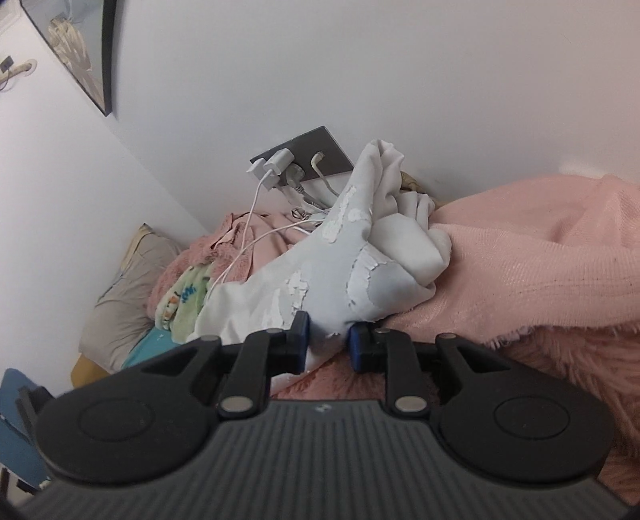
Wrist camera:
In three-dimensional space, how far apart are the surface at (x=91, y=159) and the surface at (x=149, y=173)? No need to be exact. I'd say 335 mm.
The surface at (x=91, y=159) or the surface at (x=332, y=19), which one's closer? Closer: the surface at (x=332, y=19)
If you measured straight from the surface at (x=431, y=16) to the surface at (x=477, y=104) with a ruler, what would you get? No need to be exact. Around 100 mm, point to point.
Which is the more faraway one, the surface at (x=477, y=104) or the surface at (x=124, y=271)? That's the surface at (x=124, y=271).
